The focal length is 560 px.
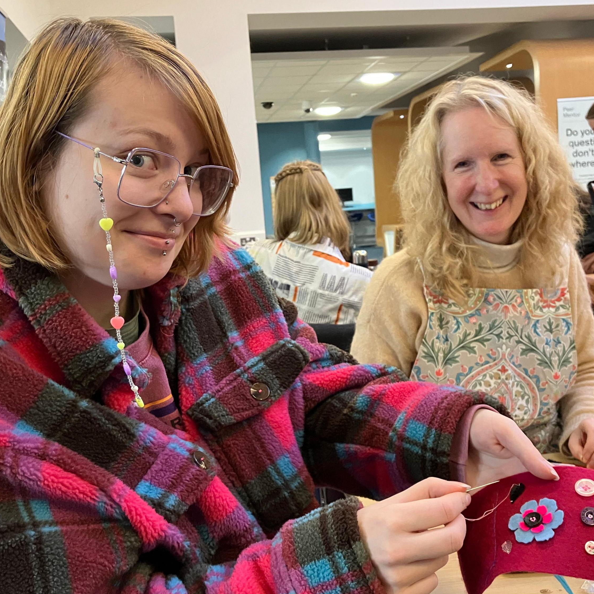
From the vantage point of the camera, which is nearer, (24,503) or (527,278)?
(24,503)

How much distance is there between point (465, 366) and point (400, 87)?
548 cm

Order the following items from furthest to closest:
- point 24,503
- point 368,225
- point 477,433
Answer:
1. point 368,225
2. point 477,433
3. point 24,503

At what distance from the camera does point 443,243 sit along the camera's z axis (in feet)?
4.85

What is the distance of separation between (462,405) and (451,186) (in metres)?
0.81

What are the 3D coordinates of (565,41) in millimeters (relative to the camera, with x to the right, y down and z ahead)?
(2100, -1996, 4448)

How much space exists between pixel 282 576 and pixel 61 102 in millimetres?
604

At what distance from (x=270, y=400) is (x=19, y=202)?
0.43 m

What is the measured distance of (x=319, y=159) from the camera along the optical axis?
30.9ft

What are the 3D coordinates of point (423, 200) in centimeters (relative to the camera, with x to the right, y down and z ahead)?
(34, -26, 153)

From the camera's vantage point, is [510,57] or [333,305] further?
[510,57]

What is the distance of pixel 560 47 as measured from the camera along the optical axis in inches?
174

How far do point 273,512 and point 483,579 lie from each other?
301mm

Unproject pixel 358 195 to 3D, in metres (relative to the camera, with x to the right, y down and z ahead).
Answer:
(1.24, -2.05, 11.35)

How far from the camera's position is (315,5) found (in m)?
3.65

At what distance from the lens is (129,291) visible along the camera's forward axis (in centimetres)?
86

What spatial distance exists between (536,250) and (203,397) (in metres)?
1.06

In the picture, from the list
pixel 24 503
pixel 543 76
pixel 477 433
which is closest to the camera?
pixel 24 503

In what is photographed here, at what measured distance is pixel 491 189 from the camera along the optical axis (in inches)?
56.2

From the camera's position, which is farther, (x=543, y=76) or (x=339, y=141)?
(x=339, y=141)

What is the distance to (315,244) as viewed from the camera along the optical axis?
8.71ft

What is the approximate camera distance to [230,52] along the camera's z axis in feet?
11.6

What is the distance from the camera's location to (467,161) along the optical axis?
4.81ft
